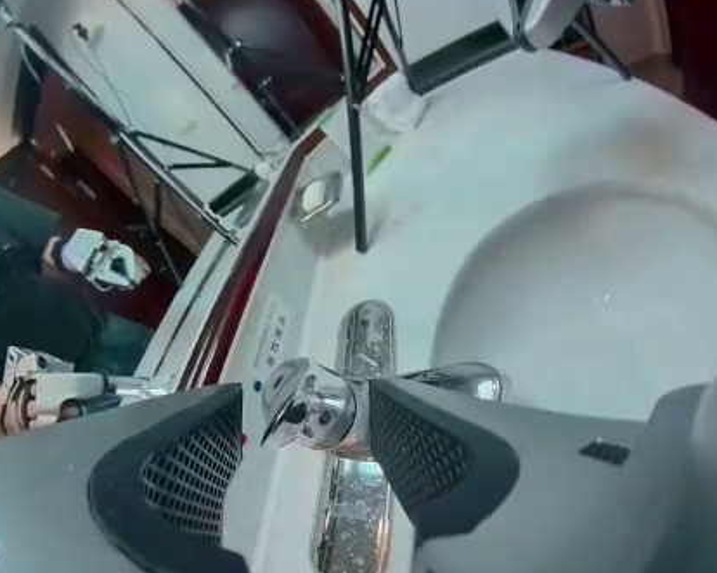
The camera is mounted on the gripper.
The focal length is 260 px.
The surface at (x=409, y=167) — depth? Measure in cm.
Approx. 43.9 cm

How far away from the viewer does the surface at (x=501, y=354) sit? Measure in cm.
Approx. 21.4 cm

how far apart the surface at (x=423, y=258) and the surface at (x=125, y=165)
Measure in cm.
Approx. 68.1 cm

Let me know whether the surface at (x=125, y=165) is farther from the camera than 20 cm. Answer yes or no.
Yes

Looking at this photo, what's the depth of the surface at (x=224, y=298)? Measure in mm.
Approx. 234 mm

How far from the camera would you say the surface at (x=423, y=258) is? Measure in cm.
Approx. 31.0 cm

